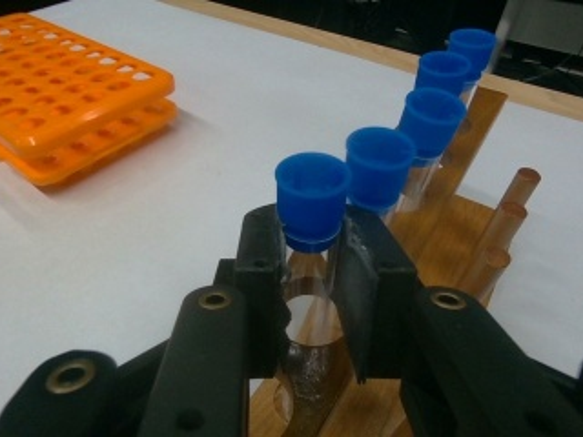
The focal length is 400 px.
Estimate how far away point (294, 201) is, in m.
0.076
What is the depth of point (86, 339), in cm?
19.6
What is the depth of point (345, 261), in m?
0.085
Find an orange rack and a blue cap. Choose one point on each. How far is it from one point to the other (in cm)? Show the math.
Orange rack: at (59, 99), depth ~ 27.8 cm
Blue cap: at (310, 173), depth ~ 8.1 cm
Gap across the image ~ 17.4 cm
Depth gap = 27.8 - 8.1 = 19.7 cm
Straight-line distance = sqrt(gap across the image**2 + depth gap**2) = sqrt(17.4**2 + 19.7**2) = 26.3 cm
